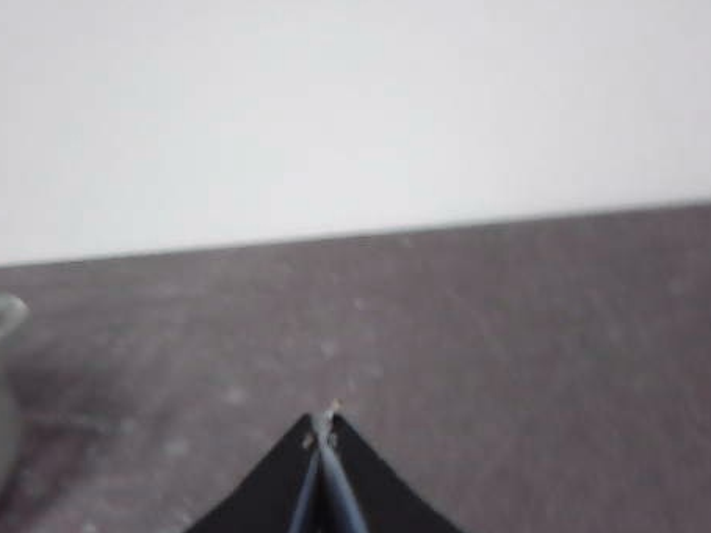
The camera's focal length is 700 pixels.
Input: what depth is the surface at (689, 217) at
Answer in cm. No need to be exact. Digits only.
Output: 71
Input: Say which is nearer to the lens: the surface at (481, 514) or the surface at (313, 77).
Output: surface at (481, 514)
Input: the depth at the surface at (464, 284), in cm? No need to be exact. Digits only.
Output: 63
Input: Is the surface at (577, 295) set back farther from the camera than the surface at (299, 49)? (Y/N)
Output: N
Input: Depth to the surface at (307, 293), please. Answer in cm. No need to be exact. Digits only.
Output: 66
